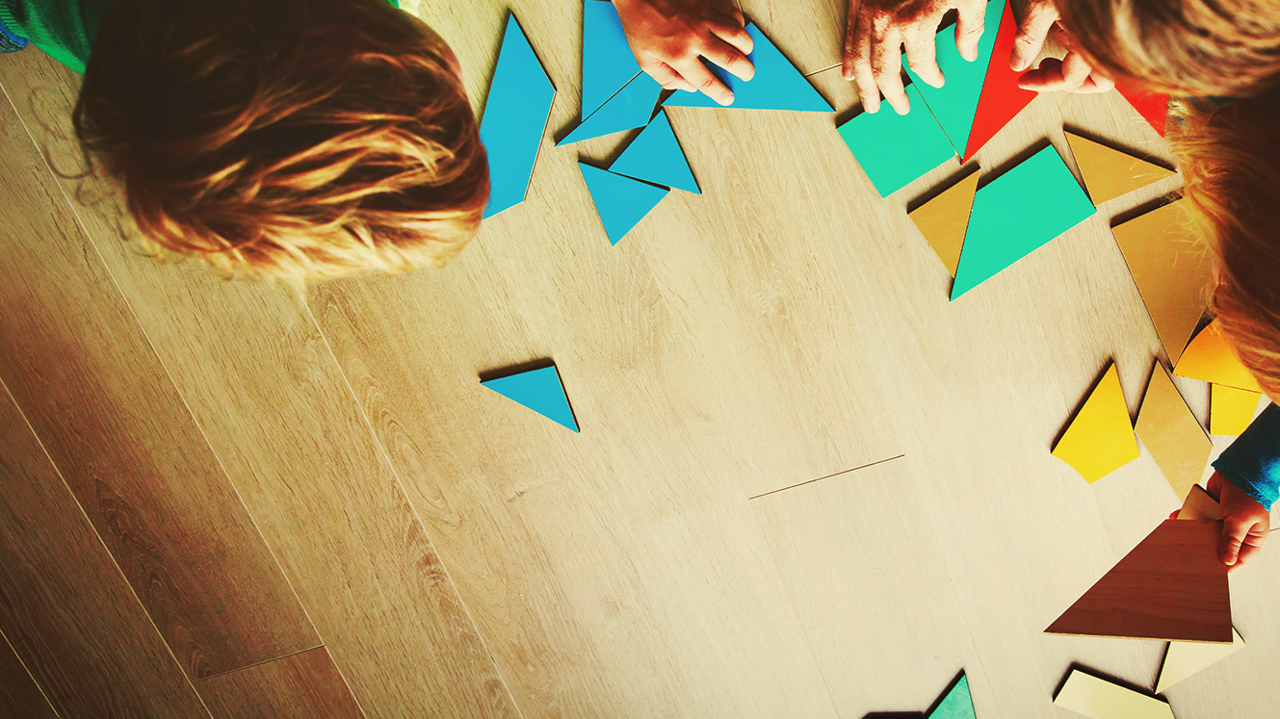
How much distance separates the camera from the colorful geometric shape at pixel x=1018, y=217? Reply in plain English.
From where the picture was taken, the colorful geometric shape at pixel x=1018, y=217 is about 55.9 cm away.
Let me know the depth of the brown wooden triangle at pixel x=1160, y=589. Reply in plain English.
The camera sees the brown wooden triangle at pixel x=1160, y=589 at a depth of 55.6 cm.
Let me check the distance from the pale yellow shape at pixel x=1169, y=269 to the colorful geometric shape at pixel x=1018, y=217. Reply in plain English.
From the pale yellow shape at pixel x=1169, y=269 to the colorful geometric shape at pixel x=1018, y=217 it is 10.6 cm.
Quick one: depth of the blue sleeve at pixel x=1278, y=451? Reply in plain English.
In camera coordinates, the blue sleeve at pixel x=1278, y=451 has a depth of 52.0 cm.
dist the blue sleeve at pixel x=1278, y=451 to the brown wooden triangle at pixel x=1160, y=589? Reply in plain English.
As the crow flies, the blue sleeve at pixel x=1278, y=451 to the brown wooden triangle at pixel x=1160, y=589 is 11.8 cm.
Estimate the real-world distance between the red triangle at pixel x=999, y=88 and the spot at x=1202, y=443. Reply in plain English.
The spot at x=1202, y=443 lies at a distance from the red triangle at pixel x=999, y=88 of about 27.6 cm.
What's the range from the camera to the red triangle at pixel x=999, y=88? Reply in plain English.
From the viewpoint of this photo, the red triangle at pixel x=999, y=88 is 54.0 cm away.
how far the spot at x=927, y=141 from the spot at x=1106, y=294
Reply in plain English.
The Euclidean distance from the spot at x=927, y=141 to the spot at x=1106, y=294 measures 15.9 cm.
